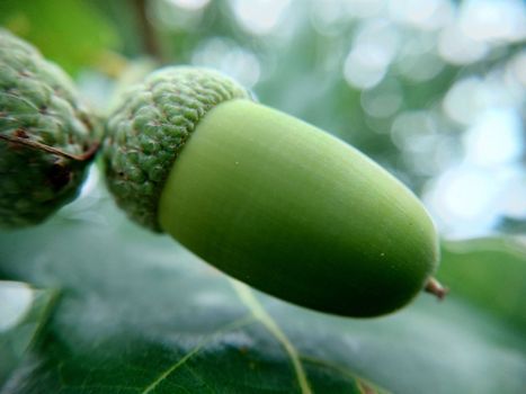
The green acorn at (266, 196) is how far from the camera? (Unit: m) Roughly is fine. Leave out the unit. 0.06
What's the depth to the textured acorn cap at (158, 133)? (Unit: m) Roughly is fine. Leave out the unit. 0.06
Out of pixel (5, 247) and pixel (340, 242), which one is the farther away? pixel (5, 247)
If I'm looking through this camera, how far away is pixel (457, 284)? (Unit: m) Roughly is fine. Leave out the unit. 0.09
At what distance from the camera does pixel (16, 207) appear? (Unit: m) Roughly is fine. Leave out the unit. 0.07
